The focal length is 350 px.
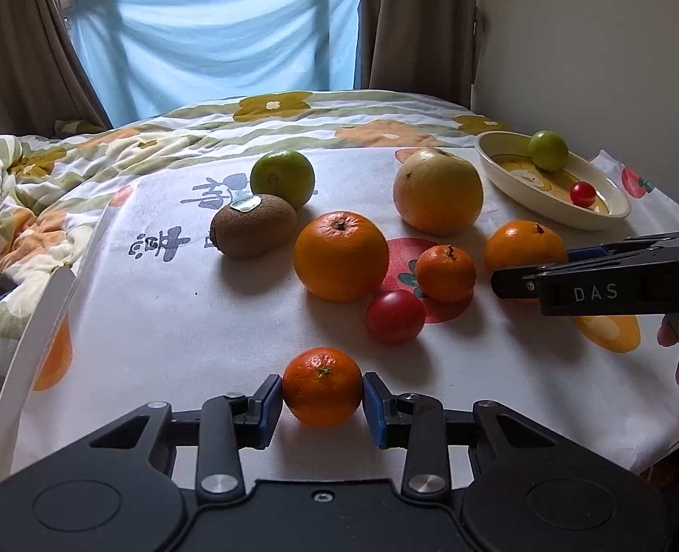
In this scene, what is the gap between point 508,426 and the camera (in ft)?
0.281

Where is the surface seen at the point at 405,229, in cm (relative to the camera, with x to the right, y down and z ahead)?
(5.2, -3.7, 27.2)

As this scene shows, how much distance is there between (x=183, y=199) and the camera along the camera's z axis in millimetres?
306

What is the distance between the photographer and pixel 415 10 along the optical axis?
1133 millimetres

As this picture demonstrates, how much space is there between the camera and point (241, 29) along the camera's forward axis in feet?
3.938

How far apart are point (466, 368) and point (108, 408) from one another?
0.651ft

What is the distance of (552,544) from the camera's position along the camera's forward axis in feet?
0.120

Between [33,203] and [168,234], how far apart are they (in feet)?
2.654

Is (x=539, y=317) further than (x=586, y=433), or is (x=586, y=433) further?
(x=539, y=317)

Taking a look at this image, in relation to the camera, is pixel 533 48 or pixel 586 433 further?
pixel 533 48

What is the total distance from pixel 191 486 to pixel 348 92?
129.2 cm

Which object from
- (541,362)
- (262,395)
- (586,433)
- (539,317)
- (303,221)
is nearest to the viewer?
(262,395)

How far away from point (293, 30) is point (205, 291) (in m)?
1.518

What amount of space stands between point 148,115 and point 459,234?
1588 mm

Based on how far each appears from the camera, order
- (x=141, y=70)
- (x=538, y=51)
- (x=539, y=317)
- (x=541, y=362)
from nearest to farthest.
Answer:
1. (x=541, y=362)
2. (x=539, y=317)
3. (x=538, y=51)
4. (x=141, y=70)

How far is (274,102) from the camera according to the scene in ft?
3.599

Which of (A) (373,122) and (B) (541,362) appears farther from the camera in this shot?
(A) (373,122)

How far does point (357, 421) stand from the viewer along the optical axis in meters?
0.156

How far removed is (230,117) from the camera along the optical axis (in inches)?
41.06

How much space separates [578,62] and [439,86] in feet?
2.382

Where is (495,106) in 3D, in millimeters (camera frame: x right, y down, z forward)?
(653, -715, 1245)

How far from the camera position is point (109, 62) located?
108.8 cm

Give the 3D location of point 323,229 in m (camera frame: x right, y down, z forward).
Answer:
(-0.009, -0.026, 0.197)
